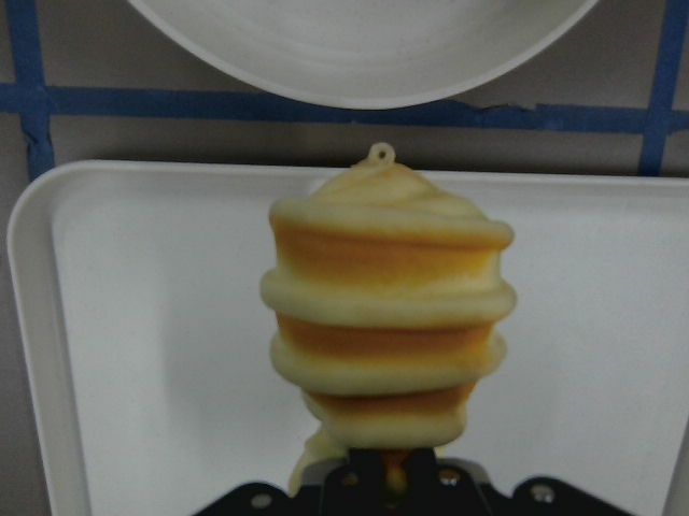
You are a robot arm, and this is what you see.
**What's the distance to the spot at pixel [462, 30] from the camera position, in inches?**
7.0 in.

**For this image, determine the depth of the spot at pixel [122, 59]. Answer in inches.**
7.1 in.

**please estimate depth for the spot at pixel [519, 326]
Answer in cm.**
22.1 cm.

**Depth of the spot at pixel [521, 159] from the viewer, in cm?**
20.1 cm.

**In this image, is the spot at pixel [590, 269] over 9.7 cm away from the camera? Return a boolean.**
True

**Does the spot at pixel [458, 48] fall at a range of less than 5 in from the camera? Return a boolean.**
False

